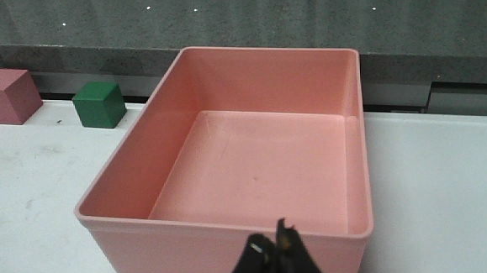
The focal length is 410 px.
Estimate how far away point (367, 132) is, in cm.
57.6
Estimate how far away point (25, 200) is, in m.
0.50
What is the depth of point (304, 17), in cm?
66.5
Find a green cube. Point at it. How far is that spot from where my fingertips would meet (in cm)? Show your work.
Where the fingertips would meet: pixel (277, 264), depth ≈ 11.7 cm
Green cube: pixel (99, 105), depth ≈ 58.4 cm
Forward = object depth − fingertip depth = 58.4 − 11.7 = 46.7 cm
Right of the fingertips ≈ -23.7 cm
Down from the fingertips ≈ -9.5 cm
Distance = √(forward² + right² + down²) = √(46.7² + (-23.7)² + (-9.5)²) = 53.2 cm
